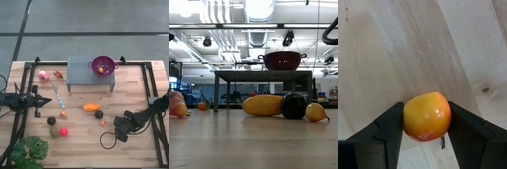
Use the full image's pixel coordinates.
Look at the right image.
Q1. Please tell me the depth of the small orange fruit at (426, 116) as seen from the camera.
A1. I'd estimate 83 mm.

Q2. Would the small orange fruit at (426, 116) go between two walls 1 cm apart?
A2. No.

